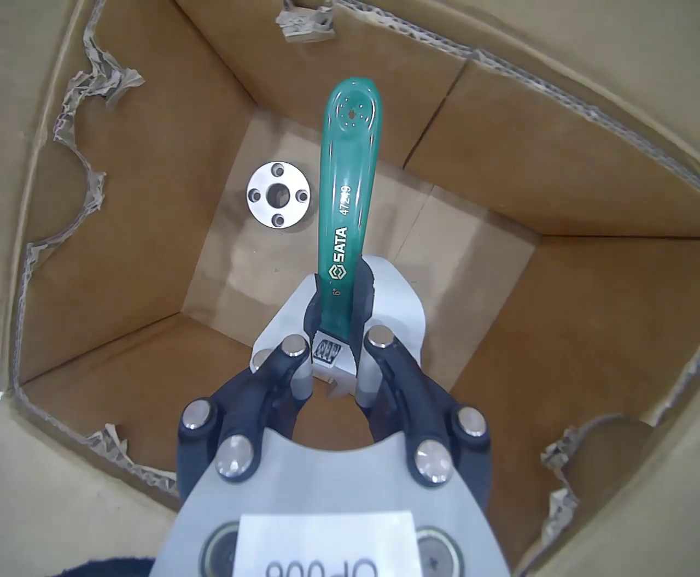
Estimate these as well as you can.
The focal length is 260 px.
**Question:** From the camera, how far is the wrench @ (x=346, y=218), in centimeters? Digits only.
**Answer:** 11.4

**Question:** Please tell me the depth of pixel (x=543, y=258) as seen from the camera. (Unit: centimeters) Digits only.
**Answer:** 22.3

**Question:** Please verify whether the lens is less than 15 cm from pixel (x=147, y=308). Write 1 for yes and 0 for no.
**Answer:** 0

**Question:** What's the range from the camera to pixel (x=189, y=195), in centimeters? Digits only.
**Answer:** 21.5

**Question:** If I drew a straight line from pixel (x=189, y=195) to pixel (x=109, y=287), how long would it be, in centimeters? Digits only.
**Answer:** 9.1

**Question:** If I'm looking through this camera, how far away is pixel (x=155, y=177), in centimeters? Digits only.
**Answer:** 17.5

